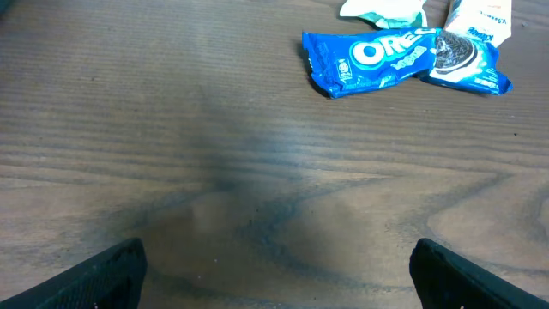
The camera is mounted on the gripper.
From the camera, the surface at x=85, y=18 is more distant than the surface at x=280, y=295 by six centimetres.
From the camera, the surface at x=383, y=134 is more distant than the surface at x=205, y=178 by four centimetres.
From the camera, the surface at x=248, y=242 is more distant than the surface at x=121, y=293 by eight centimetres.
